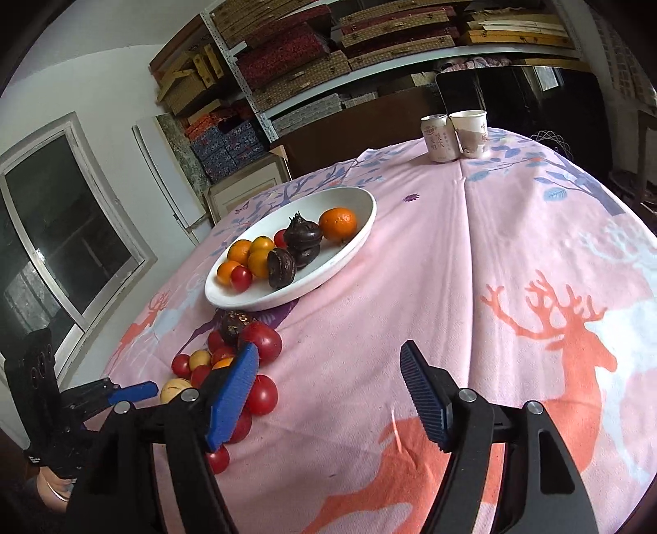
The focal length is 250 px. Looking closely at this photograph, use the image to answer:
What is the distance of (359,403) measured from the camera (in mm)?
151

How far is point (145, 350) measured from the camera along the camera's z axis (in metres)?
0.331

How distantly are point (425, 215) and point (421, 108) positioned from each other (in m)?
1.004

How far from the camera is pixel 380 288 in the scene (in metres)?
0.230

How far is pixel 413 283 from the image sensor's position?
21.6 cm

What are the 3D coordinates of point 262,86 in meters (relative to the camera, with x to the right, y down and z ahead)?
(-0.357, -1.012, 1.001)

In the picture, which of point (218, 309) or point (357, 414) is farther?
point (218, 309)

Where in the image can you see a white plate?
[361, 230]

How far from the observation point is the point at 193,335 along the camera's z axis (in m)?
0.306

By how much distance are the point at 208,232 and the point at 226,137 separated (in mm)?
655

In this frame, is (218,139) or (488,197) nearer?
(488,197)

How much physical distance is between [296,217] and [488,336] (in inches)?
8.82

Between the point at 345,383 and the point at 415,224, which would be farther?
the point at 415,224

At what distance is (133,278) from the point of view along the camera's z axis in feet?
3.646

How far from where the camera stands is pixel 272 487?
119mm

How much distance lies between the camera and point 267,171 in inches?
50.85

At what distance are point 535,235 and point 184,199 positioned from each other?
1.752 metres

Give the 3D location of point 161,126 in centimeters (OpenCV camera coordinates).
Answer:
(-112.3, -102.0, 116.9)
